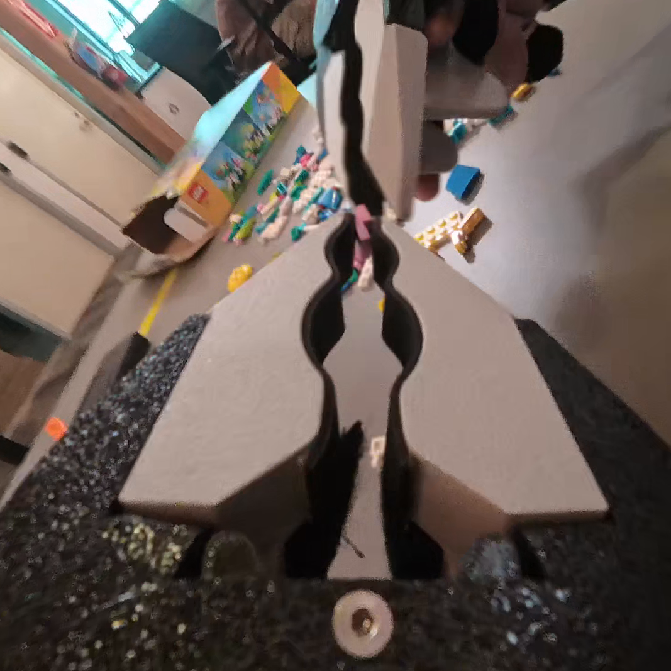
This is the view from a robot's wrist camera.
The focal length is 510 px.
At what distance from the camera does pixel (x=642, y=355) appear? 17.6 cm
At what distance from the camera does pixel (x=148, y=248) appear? 70.4 cm
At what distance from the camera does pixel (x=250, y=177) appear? 63.6 cm
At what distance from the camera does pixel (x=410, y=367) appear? 9.1 cm
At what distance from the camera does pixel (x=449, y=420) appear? 7.7 cm
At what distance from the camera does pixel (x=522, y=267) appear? 23.5 cm
